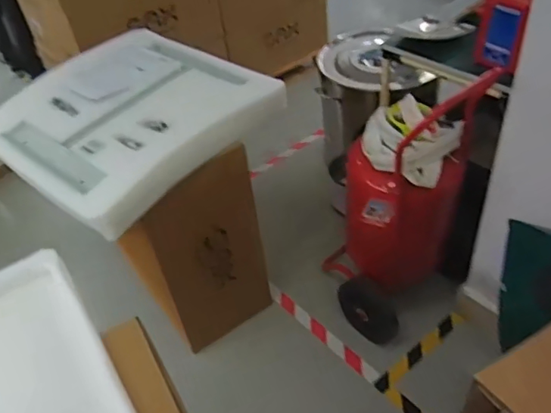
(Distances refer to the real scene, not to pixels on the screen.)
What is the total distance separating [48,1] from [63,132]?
1.213 m

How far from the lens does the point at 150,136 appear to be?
1.417 meters

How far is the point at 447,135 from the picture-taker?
1.472 metres

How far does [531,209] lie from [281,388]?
37.77 inches

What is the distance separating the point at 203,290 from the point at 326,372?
498 mm

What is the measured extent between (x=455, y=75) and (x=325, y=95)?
861 millimetres

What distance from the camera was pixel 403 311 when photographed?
172.9 centimetres

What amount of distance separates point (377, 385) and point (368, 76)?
1.439m

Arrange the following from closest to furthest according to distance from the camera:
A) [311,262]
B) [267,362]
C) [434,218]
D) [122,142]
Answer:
[122,142] < [434,218] < [267,362] < [311,262]

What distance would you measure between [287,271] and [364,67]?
104.7 cm

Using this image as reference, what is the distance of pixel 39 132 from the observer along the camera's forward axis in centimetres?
156.6

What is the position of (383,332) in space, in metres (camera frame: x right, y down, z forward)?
(0.375, 0.438, 1.799)

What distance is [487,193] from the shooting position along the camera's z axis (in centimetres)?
160.5

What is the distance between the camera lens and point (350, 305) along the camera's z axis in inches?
72.88

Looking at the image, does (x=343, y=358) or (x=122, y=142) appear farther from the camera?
(x=343, y=358)

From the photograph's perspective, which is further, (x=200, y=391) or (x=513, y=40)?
(x=200, y=391)

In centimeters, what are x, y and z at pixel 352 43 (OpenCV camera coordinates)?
(38.2, -81.2, 257.7)

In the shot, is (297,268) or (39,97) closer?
(39,97)

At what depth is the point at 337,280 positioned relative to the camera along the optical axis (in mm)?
2132

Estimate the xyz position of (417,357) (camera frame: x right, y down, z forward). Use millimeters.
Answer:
(508, 541, 1855)

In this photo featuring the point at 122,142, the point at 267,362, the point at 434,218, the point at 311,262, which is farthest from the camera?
the point at 311,262

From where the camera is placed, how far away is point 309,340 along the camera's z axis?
73.66 inches

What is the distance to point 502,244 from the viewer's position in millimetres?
1585
